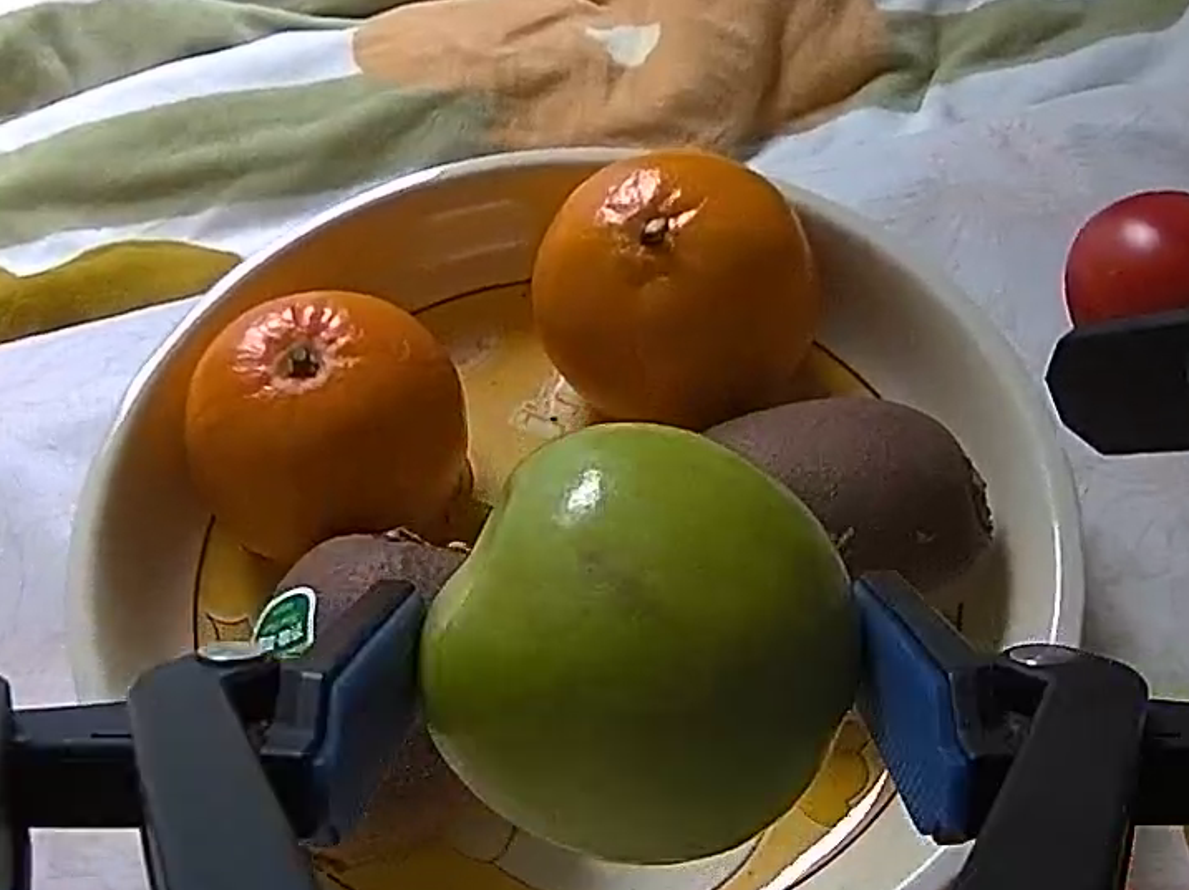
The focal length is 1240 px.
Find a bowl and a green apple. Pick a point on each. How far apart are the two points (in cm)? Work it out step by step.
Bowl: at (441, 241), depth ≈ 29.7 cm
Green apple: at (644, 643), depth ≈ 12.0 cm
Gap in the image plane ≈ 7.1 cm
Depth gap = 29.7 - 12.0 = 17.7 cm
Straight-line distance = √(gap in the image plane² + depth gap²) = √(7.1² + 17.7²) = 19.1 cm
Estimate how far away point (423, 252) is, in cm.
29.6
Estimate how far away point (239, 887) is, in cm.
6.9
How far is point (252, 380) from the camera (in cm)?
23.5
